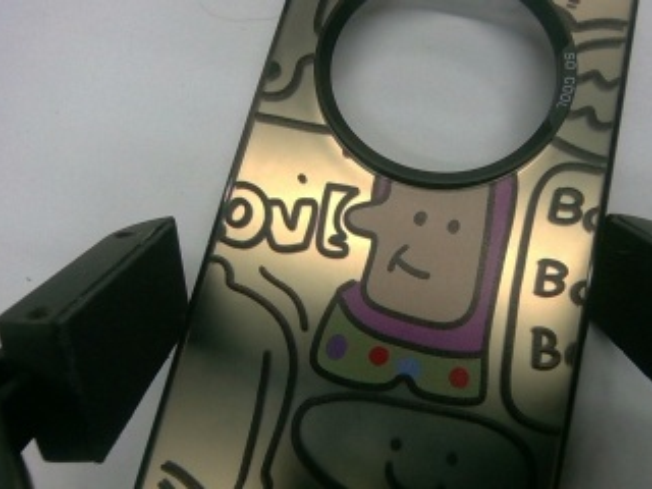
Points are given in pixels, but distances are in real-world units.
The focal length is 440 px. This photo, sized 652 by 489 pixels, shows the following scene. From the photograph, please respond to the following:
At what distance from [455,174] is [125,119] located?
3.32 inches

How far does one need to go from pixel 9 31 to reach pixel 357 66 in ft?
0.318

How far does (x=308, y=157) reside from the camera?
0.096m

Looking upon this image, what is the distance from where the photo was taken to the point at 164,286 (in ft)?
0.264

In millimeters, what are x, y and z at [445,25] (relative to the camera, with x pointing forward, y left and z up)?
(110, -30, 56)

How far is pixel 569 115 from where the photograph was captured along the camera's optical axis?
90mm

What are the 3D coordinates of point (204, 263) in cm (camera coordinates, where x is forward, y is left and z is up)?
(9.5, 2.5, -0.4)

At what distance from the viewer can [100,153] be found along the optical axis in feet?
0.380

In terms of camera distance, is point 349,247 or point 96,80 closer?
point 349,247

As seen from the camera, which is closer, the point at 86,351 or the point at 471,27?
the point at 86,351

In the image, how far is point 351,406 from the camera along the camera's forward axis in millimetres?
85

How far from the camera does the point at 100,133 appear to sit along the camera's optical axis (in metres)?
0.117

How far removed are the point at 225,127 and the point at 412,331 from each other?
0.068 meters

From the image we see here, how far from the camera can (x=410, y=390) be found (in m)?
0.084

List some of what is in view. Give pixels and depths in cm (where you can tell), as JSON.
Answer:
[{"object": "phone case", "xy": [404, 296], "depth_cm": 8.7}, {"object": "round black ring", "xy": [445, 86]}]

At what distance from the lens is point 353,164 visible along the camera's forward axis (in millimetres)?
94

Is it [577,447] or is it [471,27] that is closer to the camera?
[577,447]

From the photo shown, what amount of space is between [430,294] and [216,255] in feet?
0.147
